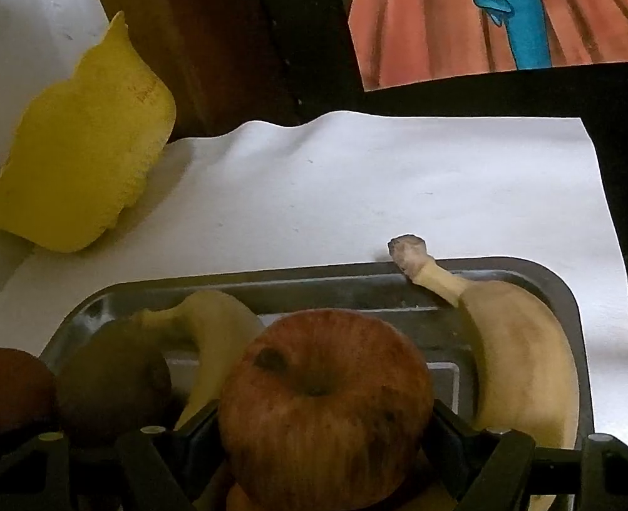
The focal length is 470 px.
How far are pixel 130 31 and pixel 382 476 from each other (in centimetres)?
49.2

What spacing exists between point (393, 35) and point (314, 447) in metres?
0.652

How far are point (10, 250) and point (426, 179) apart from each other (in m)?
0.383

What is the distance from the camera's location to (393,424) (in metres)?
0.103

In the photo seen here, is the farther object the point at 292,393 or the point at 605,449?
the point at 292,393

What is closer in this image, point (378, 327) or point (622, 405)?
point (378, 327)

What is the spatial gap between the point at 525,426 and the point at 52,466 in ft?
0.417

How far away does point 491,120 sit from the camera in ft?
1.170

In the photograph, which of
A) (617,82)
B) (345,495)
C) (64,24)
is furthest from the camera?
(617,82)

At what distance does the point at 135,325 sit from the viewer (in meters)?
0.236

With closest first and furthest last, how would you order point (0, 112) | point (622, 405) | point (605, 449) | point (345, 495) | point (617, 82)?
point (605, 449) < point (345, 495) < point (622, 405) < point (0, 112) < point (617, 82)

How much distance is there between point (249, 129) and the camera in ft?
1.460

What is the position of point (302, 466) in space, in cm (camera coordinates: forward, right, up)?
(9.8, -0.3, -4.7)

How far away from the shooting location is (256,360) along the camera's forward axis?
0.118m

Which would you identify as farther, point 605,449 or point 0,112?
point 0,112

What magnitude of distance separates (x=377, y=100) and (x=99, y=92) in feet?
1.623

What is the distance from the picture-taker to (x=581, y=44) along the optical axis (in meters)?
0.603

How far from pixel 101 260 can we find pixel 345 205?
0.200 m

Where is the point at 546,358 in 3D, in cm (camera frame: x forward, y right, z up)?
(13.8, 7.7, -3.3)

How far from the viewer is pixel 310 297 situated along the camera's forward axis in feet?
0.763

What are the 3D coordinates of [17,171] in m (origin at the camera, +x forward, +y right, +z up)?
(0.263, -0.197, 0.060)

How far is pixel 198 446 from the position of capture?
4.03 inches

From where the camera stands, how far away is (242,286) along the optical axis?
0.802 ft
